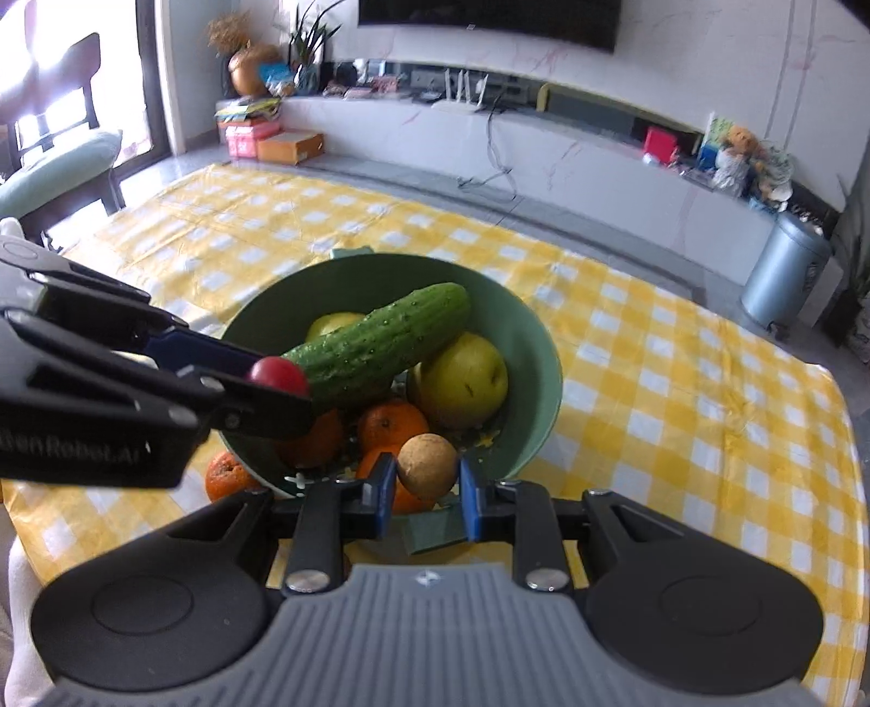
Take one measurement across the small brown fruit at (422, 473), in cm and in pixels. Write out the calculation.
Real span ~ 2.3 cm
Edges: (409, 492), (446, 440)
Span in pixels = sqrt((446 - 409)**2 + (492 - 440)**2) = 64 px
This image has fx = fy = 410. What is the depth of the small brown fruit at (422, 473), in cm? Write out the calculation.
Depth = focal length * real span / span in pixels = 410 * 2.3 / 64 = 14.7 cm
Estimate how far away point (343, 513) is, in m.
0.092
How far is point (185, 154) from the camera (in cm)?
202.0
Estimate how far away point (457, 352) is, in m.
0.240
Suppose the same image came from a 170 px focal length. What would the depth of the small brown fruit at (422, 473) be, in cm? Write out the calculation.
Depth = focal length * real span / span in pixels = 170 * 2.3 / 64 = 6.1 cm
